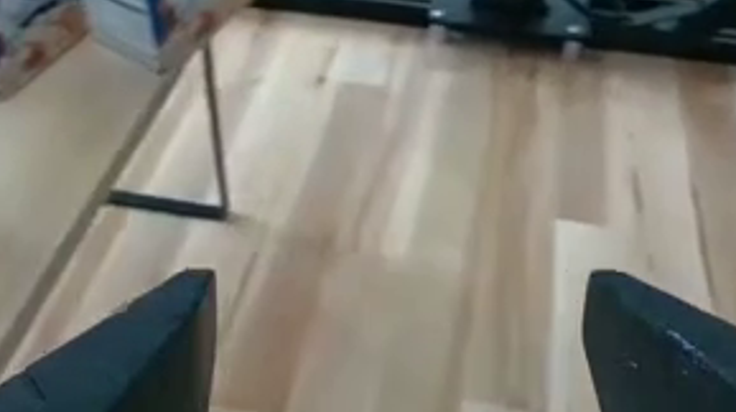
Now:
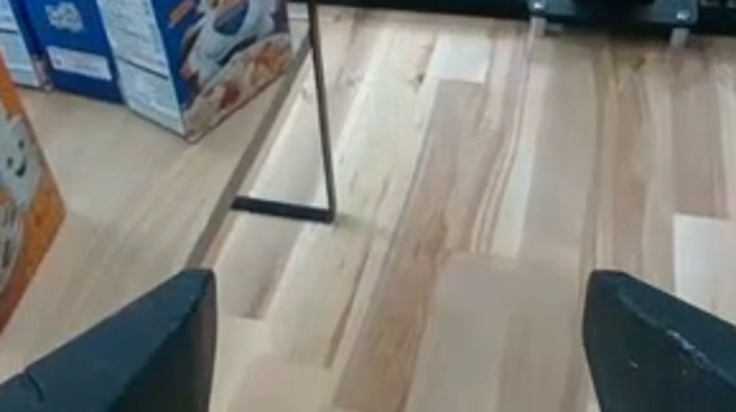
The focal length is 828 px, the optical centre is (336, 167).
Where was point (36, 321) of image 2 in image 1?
out of view
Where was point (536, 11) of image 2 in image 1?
[435, 18]
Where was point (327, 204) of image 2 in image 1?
[219, 202]
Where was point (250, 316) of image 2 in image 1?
hidden
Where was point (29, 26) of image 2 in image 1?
out of view
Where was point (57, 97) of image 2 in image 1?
out of view
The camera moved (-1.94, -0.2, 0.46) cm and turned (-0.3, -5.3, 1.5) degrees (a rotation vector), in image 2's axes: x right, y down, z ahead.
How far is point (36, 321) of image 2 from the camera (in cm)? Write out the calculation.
Match in image 1: out of view, so can't triangulate
Estimated depth ≈ 29.6 cm
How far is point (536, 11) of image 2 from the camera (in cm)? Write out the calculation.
Match in image 1: (435, 18)
Lens distortion: small
With the camera's turn undone = (435, 18) rotated by (0.3, 5.3, -1.5) degrees = (510, 8)
Parallax in x = 510 - 536 = -26 px
Pixels from centre = 510 - 336 = 174 px
Depth = (focal length · move right - pixels from centre · move ahead) / parallax = (828 · (-1.94) - 174 · 0.46) / (-26) = (-1606.32 - 80.04) / (-26) = -1686.36 / (-26) = 64.9 cm
